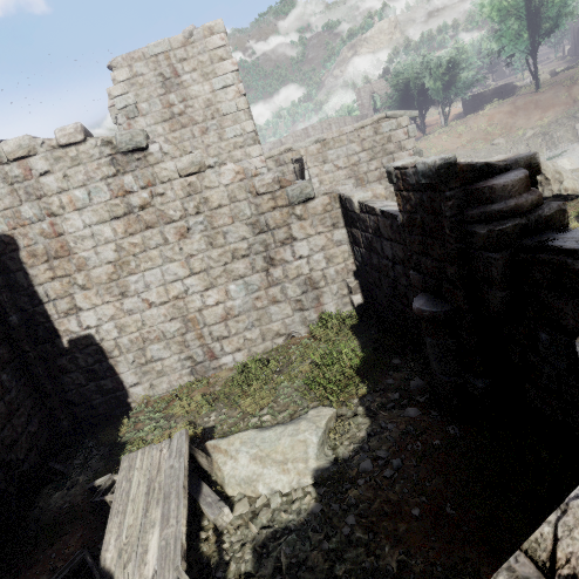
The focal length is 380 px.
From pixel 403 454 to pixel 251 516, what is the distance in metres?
2.39

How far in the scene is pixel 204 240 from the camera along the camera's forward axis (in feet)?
30.4

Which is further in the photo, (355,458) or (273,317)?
(273,317)

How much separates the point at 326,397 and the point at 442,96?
5000 cm

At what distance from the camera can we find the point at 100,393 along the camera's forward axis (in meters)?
9.71

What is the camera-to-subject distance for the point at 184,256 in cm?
923

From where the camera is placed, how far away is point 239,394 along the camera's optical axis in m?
8.62

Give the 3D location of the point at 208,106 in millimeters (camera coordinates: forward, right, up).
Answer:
(12680, -2899, 6506)

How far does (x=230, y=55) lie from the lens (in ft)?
40.2

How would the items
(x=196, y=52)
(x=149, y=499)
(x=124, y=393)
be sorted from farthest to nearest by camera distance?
(x=196, y=52) → (x=124, y=393) → (x=149, y=499)

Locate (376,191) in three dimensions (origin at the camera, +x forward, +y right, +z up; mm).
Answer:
(8594, 1959, 2246)

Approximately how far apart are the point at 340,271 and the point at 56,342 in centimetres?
755

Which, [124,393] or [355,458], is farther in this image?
[124,393]

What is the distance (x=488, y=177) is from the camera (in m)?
4.81

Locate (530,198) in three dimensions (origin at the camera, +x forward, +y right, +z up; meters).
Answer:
(4.51, 2.75, 1.06)

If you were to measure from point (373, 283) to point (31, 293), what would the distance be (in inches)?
330

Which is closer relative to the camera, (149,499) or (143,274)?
(149,499)

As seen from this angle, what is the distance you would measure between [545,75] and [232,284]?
5369 cm

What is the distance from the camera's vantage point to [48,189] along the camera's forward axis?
821cm

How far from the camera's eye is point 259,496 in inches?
233

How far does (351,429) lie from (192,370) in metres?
5.04

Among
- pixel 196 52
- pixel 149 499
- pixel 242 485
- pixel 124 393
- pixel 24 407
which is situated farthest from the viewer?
pixel 196 52

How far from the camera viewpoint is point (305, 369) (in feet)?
27.8
